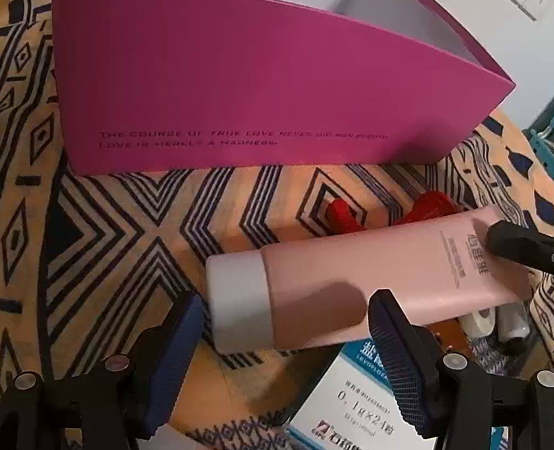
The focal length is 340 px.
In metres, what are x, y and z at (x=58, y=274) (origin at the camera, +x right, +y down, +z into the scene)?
(-0.098, 0.023, 0.127)

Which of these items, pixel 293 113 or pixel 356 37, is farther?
pixel 293 113

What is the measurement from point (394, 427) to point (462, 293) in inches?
2.70

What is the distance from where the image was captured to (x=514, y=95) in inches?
24.29

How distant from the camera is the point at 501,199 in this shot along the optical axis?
0.953 feet

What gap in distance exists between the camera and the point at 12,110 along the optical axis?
159 millimetres

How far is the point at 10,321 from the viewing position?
0.107m

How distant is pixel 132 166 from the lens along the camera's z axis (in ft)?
0.542

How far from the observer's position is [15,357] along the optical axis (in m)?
0.100

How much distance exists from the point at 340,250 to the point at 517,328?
15.4 cm

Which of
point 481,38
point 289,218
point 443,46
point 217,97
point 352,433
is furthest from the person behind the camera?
point 481,38

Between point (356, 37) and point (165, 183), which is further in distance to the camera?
point (165, 183)

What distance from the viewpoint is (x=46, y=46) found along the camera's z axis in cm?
20.1

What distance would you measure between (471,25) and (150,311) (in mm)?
620

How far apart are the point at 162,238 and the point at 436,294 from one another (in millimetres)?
129

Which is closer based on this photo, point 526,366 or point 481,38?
point 526,366

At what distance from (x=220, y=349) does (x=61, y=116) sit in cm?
12.1

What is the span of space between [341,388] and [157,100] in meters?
0.145

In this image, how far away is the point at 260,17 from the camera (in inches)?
4.30

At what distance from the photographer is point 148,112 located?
13.7 cm

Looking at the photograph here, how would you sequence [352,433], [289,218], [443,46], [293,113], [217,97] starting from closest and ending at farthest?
[352,433]
[217,97]
[293,113]
[289,218]
[443,46]

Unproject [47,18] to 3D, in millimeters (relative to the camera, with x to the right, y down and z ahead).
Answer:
(-225, -196, 223)

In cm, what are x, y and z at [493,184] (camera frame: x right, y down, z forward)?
(22.7, -4.1, 29.9)
